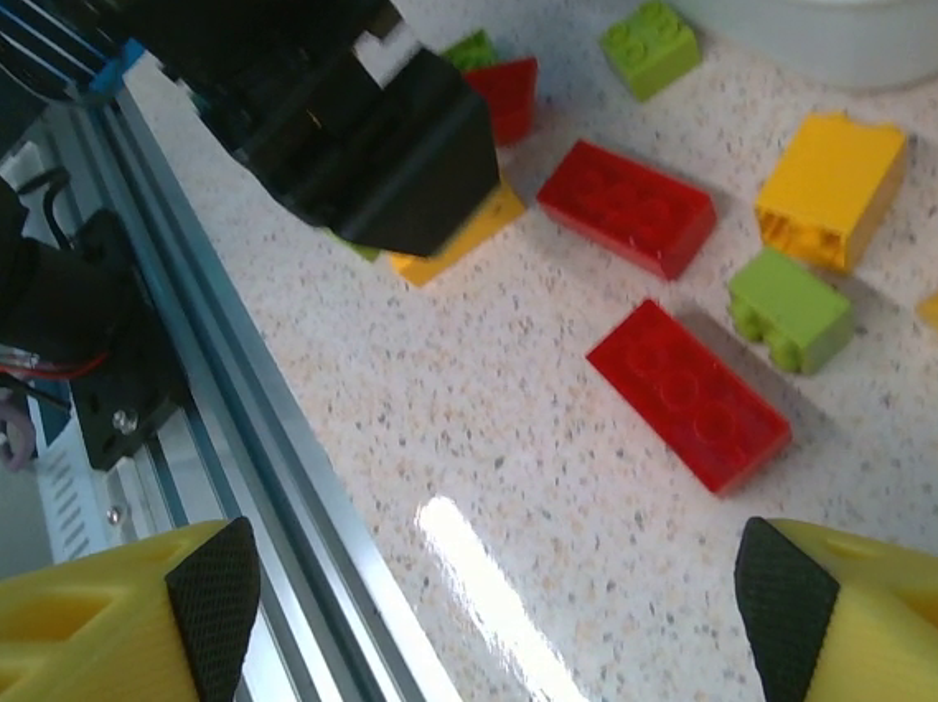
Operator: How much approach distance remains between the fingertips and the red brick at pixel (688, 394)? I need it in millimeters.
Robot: Around 108 millimeters.
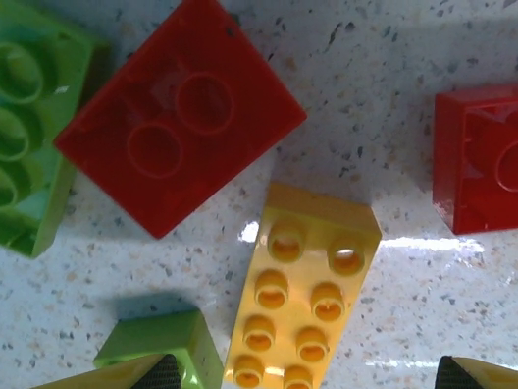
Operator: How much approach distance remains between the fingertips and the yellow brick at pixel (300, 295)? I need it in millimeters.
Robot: Around 20 millimeters.
